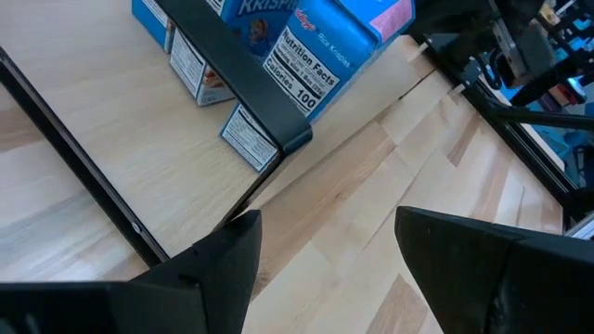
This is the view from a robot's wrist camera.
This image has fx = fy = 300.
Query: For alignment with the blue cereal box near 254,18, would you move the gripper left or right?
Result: Left, that's it.
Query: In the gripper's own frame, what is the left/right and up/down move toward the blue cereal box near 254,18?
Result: Shift 3.7cm left and 7.9cm up.
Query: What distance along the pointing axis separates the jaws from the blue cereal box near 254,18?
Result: I'd say 9.6cm.
